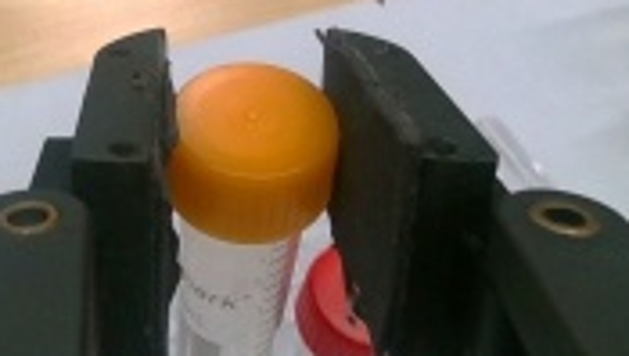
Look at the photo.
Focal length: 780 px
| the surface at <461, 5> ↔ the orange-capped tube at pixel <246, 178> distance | 12 inches |
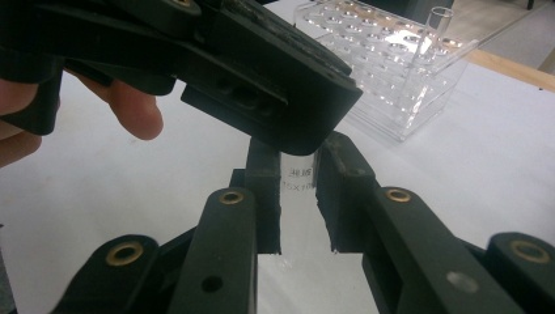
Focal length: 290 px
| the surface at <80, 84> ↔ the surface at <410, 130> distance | 14 inches |
